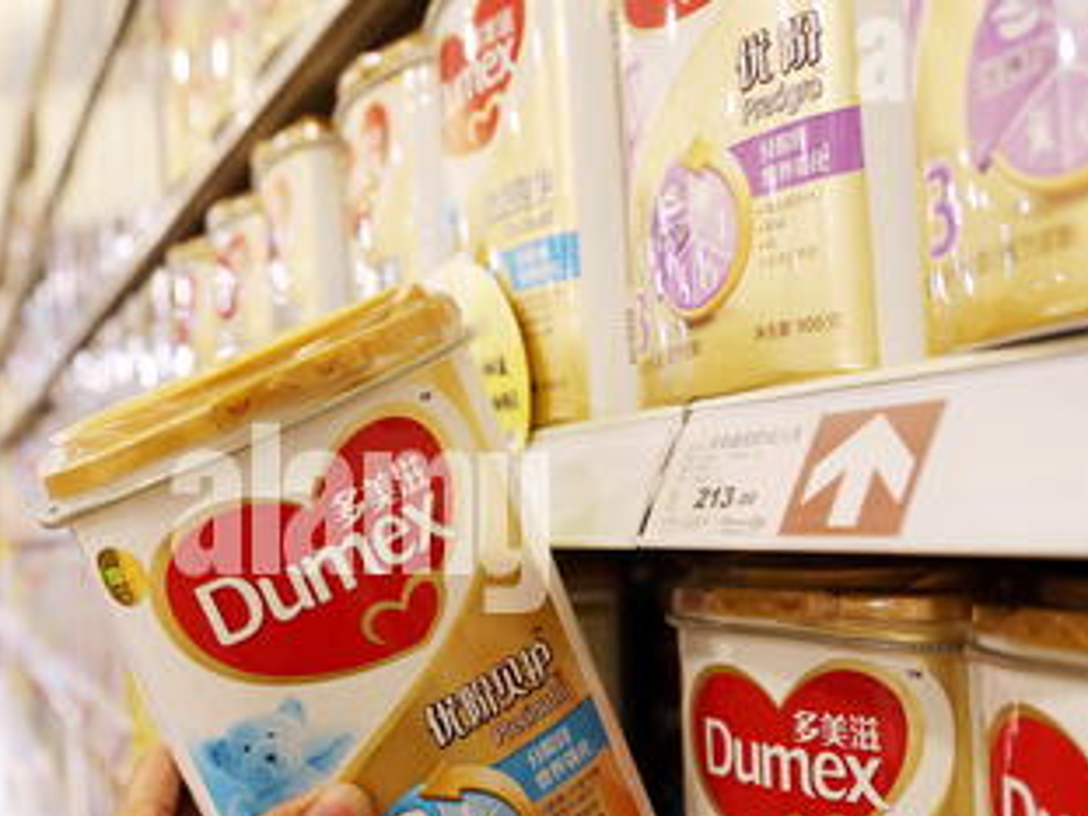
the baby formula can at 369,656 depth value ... 47.0 cm.
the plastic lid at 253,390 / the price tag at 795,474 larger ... The plastic lid.
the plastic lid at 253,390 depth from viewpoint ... 45.8 cm.
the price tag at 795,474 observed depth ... 42.8 cm.
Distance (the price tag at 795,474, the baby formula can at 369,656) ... 12.9 cm.
